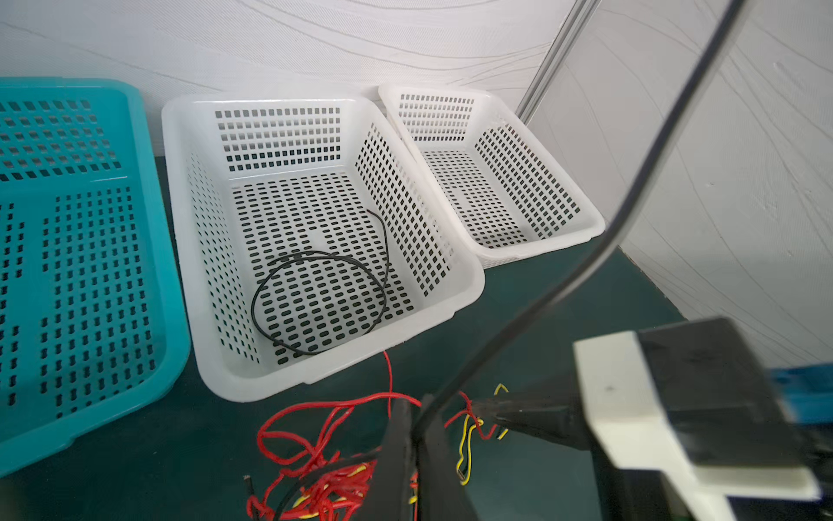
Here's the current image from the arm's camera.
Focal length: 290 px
Question: If the gripper picked up the teal basket at [93, 326], would it bring it closer to the camera or farther from the camera to place it at the white basket at [279, 167]?
Answer: Farther.

Question: To reach the teal basket at [93, 326], which vertical direction in the picture must the white basket at [279, 167] travel?
Answer: Down.

Question: In the frame, is the teal basket at [93, 326] to the right or to the left of the white basket at [279, 167]?
Answer: Left.

Question: Is the white basket at [279, 167] narrow enough for a 35 cm grip?
Answer: Yes.

